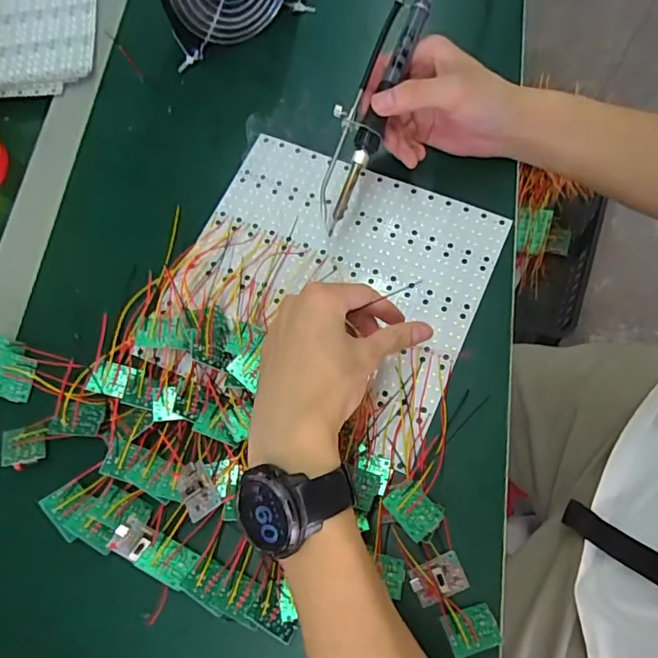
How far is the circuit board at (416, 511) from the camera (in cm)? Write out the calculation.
Opposite edges: (392, 486), (434, 532)
Real span ≈ 4.2 cm
Apparent span = √((434 − 392)² + (532 − 486)²) = 62 px
Focal length ≈ 490 px
Distance = focal length × real span / apparent span = 490 × 4.2 / 62 = 33.2 cm
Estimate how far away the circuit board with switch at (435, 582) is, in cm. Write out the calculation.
Opposite edges: (413, 592), (463, 568)
Real span ≈ 3.7 cm
Apparent span = √((463 − 413)² + (592 − 568)²) = 55 px
Distance = focal length × real span / apparent span = 490 × 3.7 / 55 = 33.0 cm
